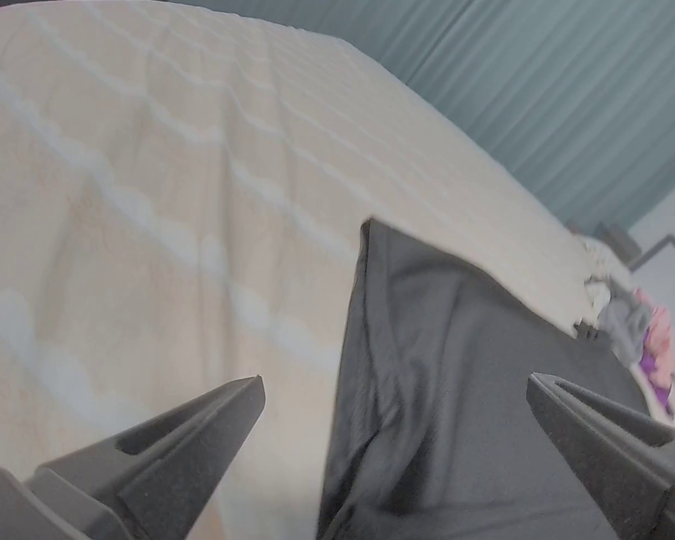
What's the straight distance from point <399, 60> over to point <347, 325>? Use m. Digits only.
Answer:
1.560
How much farther away does point <394, 104> sit than point <450, 356>? Use m. Digits only.
Answer:
0.442
Let me know the depth of point <601, 278>. Use m. Digits only.
Answer:
0.569
What's the camera depth reading for point <399, 60>? Use m. Digits only.
Answer:
1.224
How much distance separates the camera from point <154, 229>? Use m. Digits only.
Answer:
0.132
What depth does the camera see point <347, 325> at? Use m. Digits only.
Answer:
0.162
